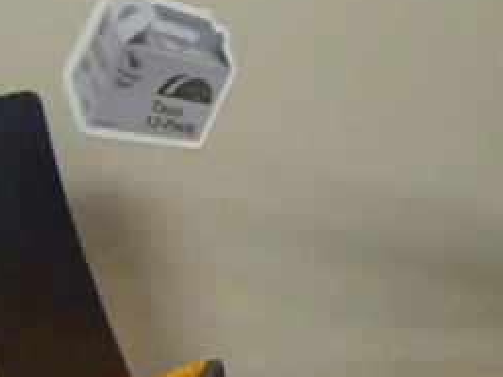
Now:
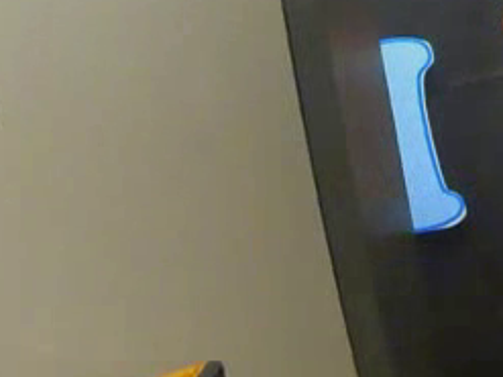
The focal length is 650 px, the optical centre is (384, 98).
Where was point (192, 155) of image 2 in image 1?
[463, 95]
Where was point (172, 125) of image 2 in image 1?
[444, 63]
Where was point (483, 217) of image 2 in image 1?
out of view
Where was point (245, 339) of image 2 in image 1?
[492, 276]
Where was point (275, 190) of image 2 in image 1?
out of view
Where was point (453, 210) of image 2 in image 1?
out of view
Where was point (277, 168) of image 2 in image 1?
out of view
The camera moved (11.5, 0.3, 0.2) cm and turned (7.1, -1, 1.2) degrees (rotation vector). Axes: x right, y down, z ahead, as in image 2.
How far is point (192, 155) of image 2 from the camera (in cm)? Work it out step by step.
Match in image 1: (463, 95)
Lens distortion: too large to triangulate
Depth by eye ≈ 25.6 cm
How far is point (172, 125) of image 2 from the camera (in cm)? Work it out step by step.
Match in image 1: (444, 63)
Lens distortion: too large to triangulate
Depth by eye ≈ 25.5 cm
